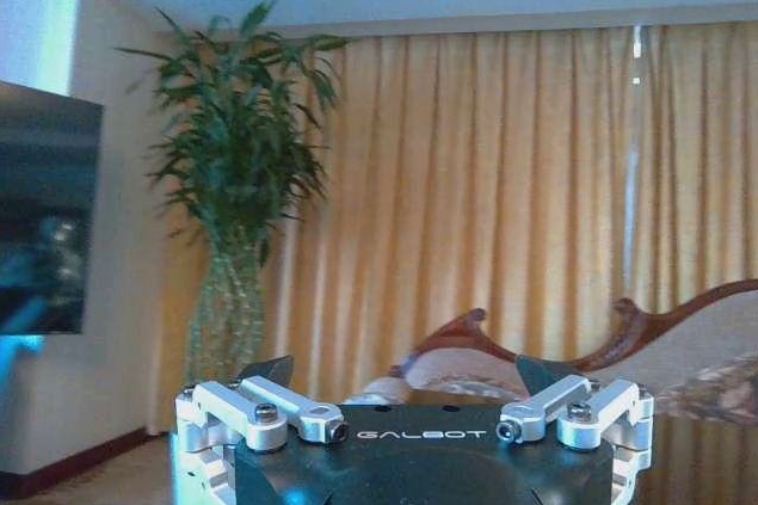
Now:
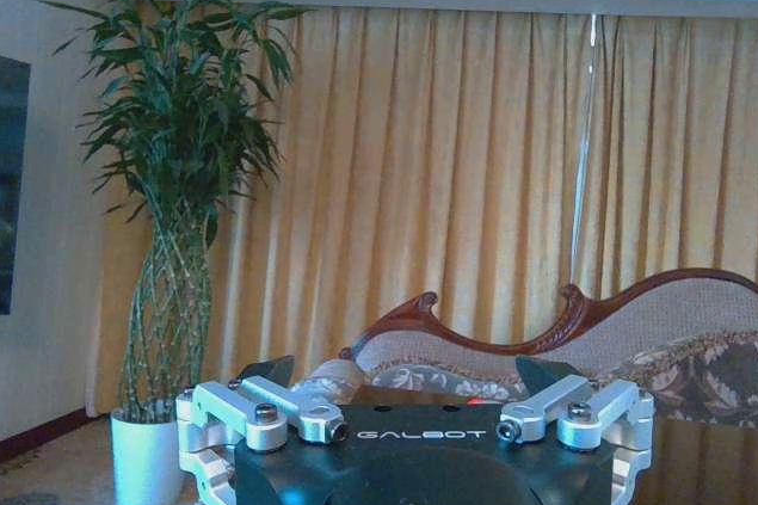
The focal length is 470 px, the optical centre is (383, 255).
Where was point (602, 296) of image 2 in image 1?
[660, 311]
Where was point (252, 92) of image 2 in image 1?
[301, 120]
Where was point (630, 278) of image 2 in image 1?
[690, 292]
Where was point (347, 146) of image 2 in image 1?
[392, 168]
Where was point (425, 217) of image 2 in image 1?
[471, 235]
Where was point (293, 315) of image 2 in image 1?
[342, 335]
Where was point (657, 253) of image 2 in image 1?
[719, 265]
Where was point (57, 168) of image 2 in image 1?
[124, 199]
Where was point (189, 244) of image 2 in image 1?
[243, 265]
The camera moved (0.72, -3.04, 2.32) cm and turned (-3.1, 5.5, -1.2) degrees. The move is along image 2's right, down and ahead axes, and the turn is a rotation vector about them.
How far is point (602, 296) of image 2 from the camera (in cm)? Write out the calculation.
Same point in image 1: (660, 311)
Lens distortion: small
Corrected for the turn = (660, 311) rotated by (3.1, -5.5, 1.2) degrees = (600, 288)
Shift in y = 288 − 296 = -8 px, too small to triangulate
Depth by eye ≈ 233.6 cm
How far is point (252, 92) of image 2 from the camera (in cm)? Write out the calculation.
Same point in image 1: (301, 120)
Lens distortion: small
Corrected for the turn = (301, 120) rotated by (3.1, -5.5, 1.2) degrees = (255, 86)
Shift in y = 86 − 92 = -6 px, too small to triangulate
Depth by eye ≈ 251.5 cm
